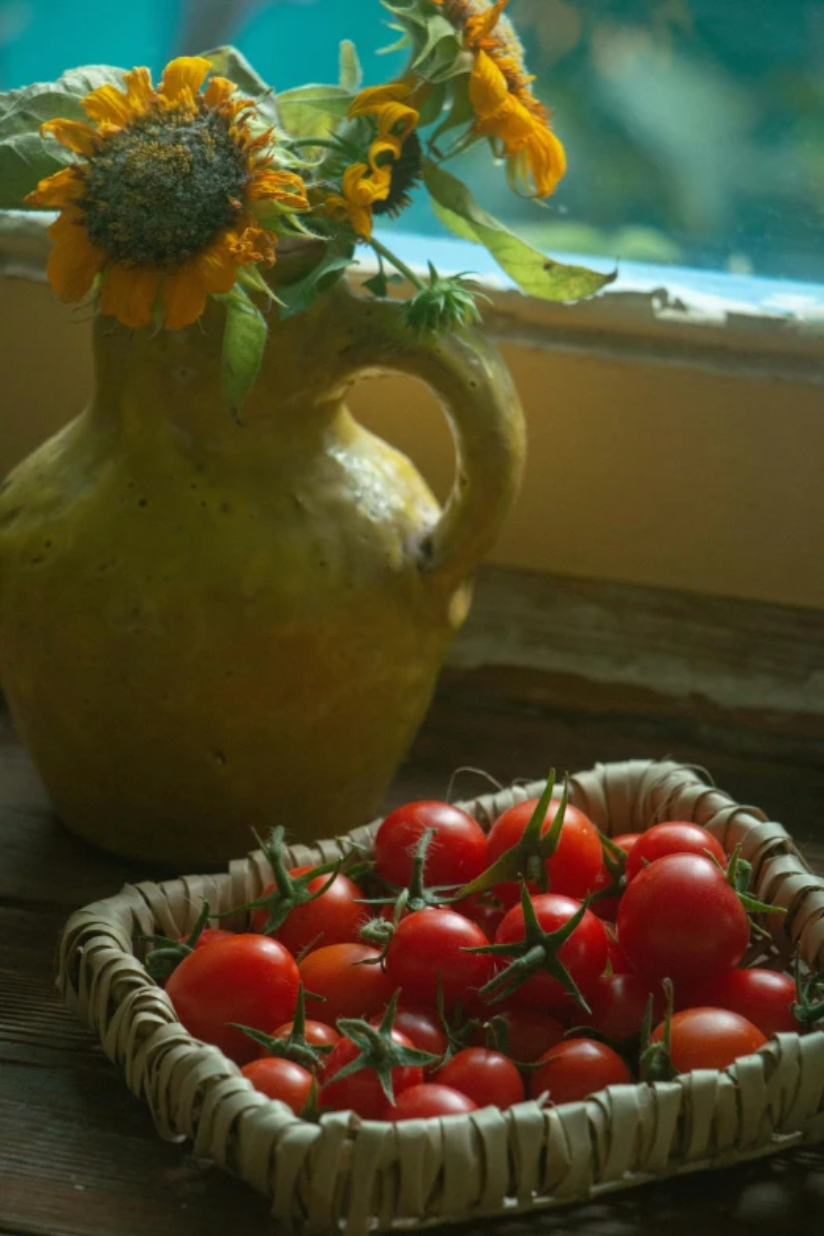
Input: Actual length of the green leaf @ 507,243, please.
Output: 2.9 inches
Input: Which is nearer to the camera, would you say: the red tomato @ 234,992 or the jug handle?
Output: the red tomato
Input: Jaw opening for the jug handle?
Output: 1.1 inches
Input: How long do you think the green calyx @ 532,955 is?
Output: 1.7 inches
Input: 1 inch of clearance, enough for the red tomato @ 234,992? Answer yes or no.
Output: no
